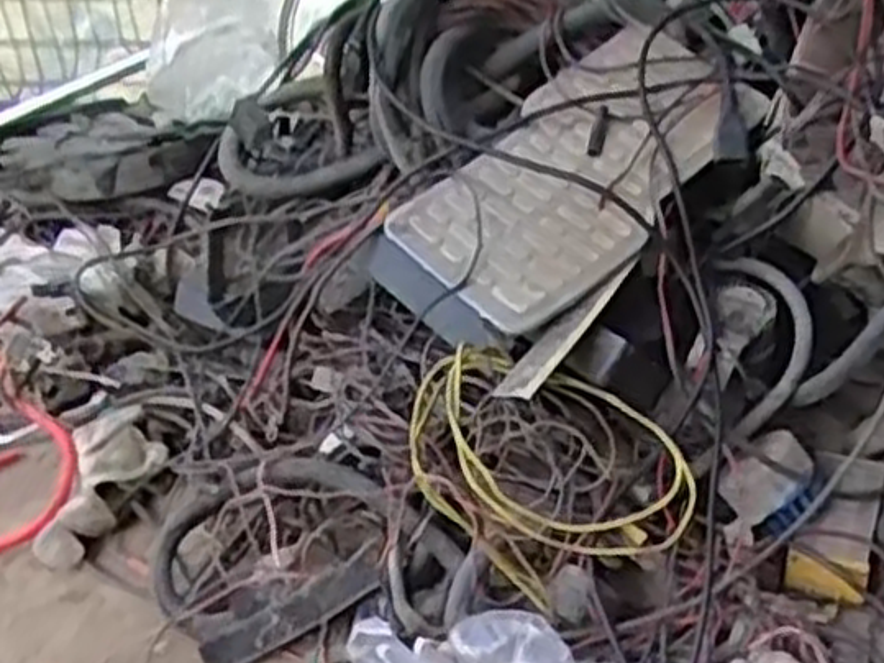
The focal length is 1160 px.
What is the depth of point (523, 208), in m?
0.83
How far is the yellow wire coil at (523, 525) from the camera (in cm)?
74.3
